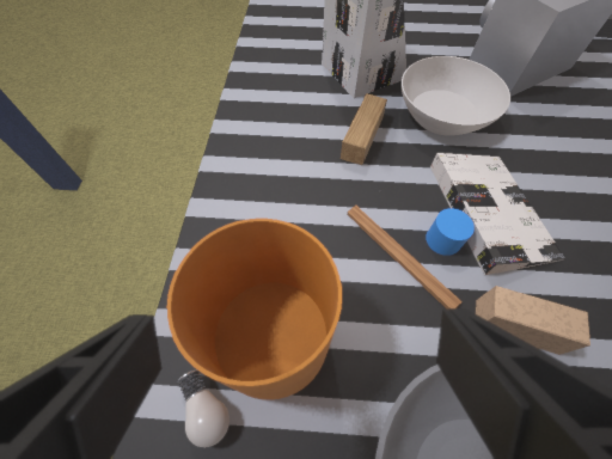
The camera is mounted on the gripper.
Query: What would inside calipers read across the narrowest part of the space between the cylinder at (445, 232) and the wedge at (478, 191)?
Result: ~5 millimetres.
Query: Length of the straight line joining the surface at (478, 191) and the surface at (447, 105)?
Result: ~118 millimetres.
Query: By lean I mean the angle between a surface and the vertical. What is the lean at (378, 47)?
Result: ~0 deg.
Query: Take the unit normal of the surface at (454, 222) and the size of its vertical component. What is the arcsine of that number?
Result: ~90 deg.
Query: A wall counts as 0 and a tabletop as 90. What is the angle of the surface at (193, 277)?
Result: ~0 deg.
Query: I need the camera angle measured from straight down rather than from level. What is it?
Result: ~31 deg.
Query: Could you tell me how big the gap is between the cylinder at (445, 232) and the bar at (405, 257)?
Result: ~20 millimetres.
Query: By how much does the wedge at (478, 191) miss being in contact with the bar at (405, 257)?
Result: ~33 millimetres.
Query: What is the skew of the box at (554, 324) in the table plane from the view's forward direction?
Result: ~72 deg.
